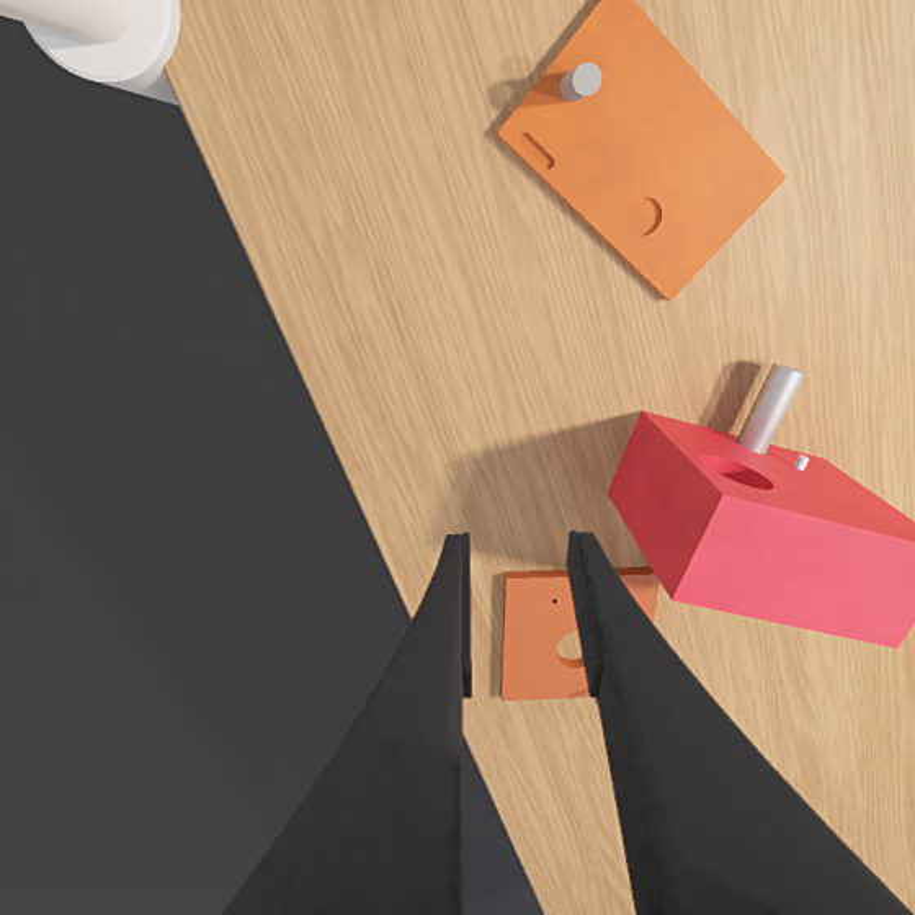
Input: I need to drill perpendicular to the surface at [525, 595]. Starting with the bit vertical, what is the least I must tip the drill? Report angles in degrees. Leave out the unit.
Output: 0
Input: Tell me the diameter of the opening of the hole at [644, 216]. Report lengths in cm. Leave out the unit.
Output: 2.6
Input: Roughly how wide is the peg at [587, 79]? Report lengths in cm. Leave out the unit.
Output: 1.8
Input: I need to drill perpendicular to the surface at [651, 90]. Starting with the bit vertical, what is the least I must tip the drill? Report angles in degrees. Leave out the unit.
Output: 0
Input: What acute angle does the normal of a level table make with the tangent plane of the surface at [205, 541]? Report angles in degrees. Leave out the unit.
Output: 90
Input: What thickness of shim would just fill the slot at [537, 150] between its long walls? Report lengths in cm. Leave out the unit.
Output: 0.8
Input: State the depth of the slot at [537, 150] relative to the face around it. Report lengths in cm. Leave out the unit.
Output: 0.4
